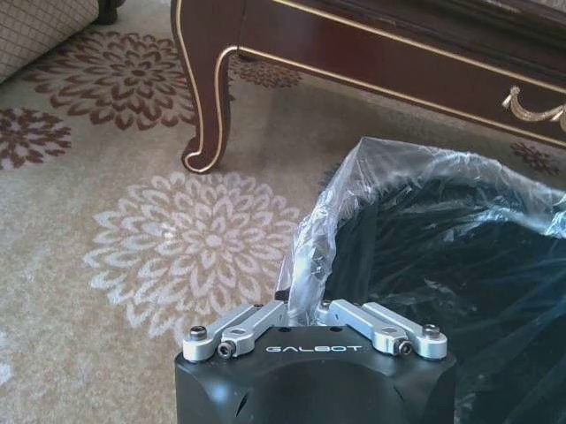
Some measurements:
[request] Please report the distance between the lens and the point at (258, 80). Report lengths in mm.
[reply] 1217 millimetres.
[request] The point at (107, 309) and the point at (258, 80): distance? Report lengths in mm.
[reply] 930 millimetres.
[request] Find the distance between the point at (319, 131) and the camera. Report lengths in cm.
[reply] 109.0 centimetres.
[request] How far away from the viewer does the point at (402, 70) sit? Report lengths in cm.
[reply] 61.1 centimetres.
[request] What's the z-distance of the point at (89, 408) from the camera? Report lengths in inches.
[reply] 18.3 inches.
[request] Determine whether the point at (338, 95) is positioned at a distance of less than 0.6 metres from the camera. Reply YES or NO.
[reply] NO.
